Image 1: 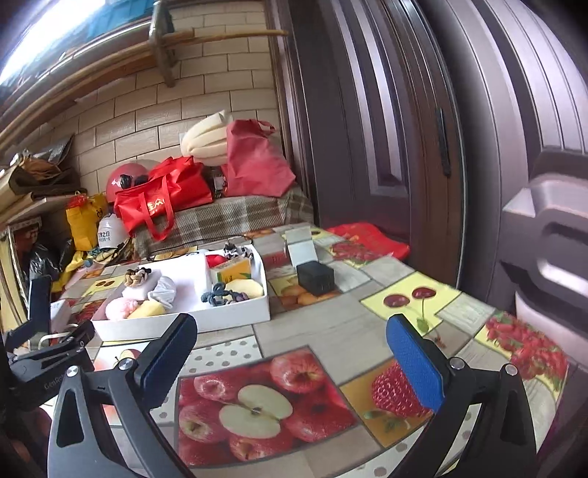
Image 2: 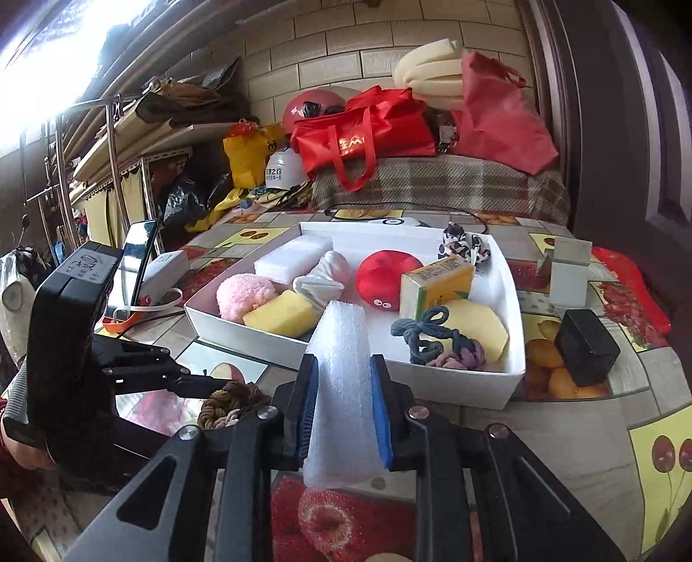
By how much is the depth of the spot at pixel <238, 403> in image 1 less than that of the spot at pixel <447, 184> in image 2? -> 16.7 inches.
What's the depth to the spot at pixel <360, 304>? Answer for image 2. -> 10.7 inches.
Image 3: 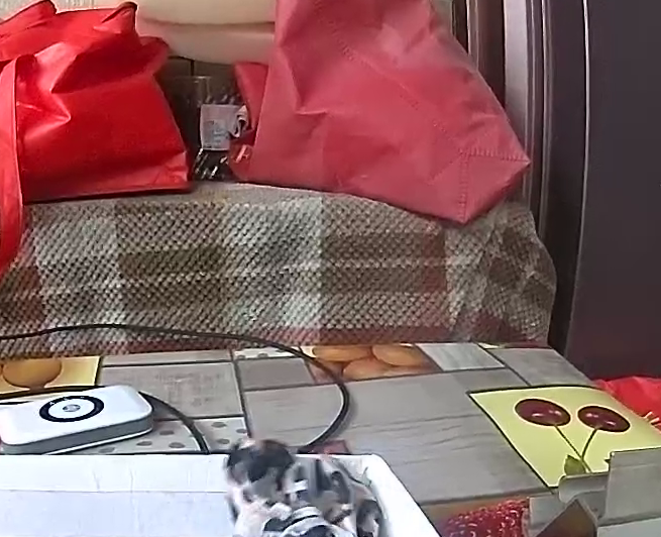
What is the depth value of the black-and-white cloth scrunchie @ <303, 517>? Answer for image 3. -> 8.4 inches.
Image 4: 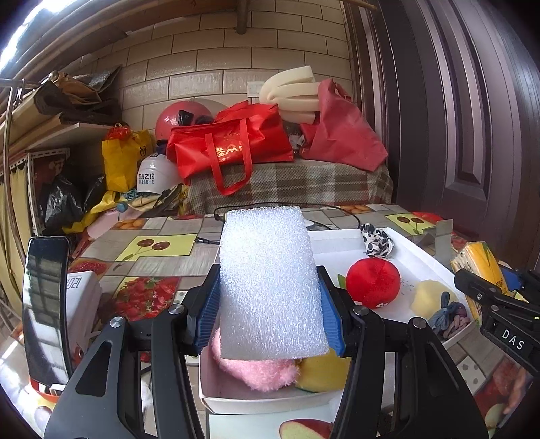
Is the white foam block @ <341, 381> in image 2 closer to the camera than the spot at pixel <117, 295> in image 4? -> Yes.
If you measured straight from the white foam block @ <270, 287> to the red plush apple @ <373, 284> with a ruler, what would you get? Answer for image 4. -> 5.7 inches.
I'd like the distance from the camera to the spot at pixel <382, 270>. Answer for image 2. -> 9.4 inches.
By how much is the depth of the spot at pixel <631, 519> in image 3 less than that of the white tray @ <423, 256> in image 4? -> 1.5 inches.
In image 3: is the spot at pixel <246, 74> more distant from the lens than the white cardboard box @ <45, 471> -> Yes.
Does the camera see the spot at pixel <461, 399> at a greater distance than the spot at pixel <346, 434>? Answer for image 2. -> Yes.
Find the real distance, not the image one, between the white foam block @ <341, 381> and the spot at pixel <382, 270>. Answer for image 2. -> 5.8 inches.
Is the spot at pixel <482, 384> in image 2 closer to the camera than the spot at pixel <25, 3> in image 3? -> Yes.
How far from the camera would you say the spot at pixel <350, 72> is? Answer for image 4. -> 33.0 inches.
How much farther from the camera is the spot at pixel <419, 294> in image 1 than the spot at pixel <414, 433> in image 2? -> 8.5 inches.
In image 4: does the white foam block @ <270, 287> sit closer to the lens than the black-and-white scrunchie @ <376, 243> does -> Yes.
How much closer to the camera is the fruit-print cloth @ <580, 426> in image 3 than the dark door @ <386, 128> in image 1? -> 9.9 inches.
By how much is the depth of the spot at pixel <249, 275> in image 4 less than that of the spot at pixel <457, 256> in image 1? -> 10.5 inches.
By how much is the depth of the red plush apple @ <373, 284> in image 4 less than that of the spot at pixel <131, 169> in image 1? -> 22.7 inches.
